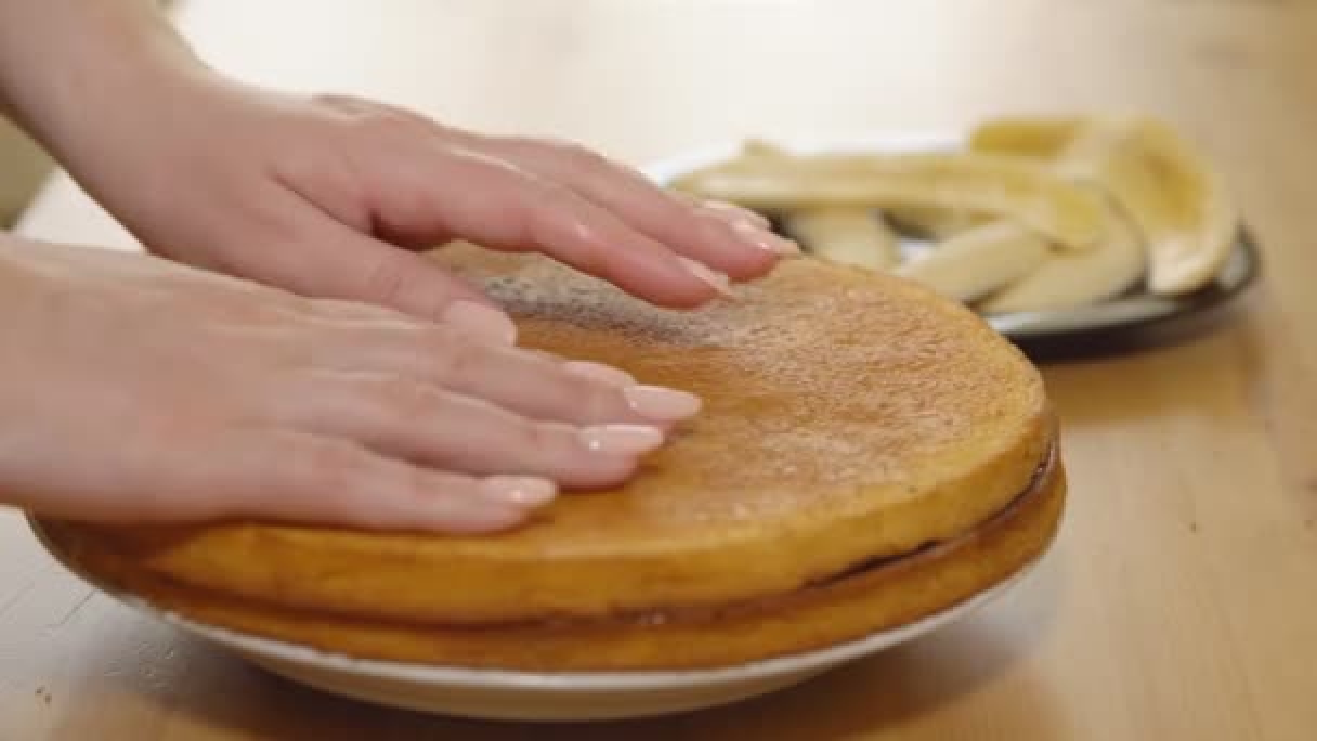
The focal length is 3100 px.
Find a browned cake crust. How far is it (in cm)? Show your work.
Location: (702, 508)
Edges: (87, 568), (1040, 386)
Span in the image = sqrt((1040 - 87)^2 + (568 - 386)^2) = 970 px
True span: about 23.0 cm
Depth = focal length * true span / span in the image = 3100 * 23.0 / 970 = 73.5 cm
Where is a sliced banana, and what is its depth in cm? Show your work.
Location: (908, 189)
Edges: (679, 180), (1099, 202)
Span in the image = sqrt((1099 - 679)^2 + (202 - 180)^2) = 421 px
True span: about 14.9 cm
Depth = focal length * true span / span in the image = 3100 * 14.9 / 421 = 109.7 cm
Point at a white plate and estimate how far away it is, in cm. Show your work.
Location: (540, 683)
Edges: (37, 536), (1008, 588)
Span in the image = sqrt((1008 - 37)^2 + (588 - 536)^2) = 972 px
True span: about 22.4 cm
Depth = focal length * true span / span in the image = 3100 * 22.4 / 972 = 71.4 cm
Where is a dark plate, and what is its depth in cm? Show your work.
Location: (1062, 323)
Edges: (655, 163), (1209, 328)
Span in the image = sqrt((1209 - 655)^2 + (328 - 163)^2) = 578 px
True span: about 19.1 cm
Depth = focal length * true span / span in the image = 3100 * 19.1 / 578 = 102.4 cm
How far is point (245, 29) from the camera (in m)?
1.428
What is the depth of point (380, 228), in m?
0.867
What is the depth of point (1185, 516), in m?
0.900
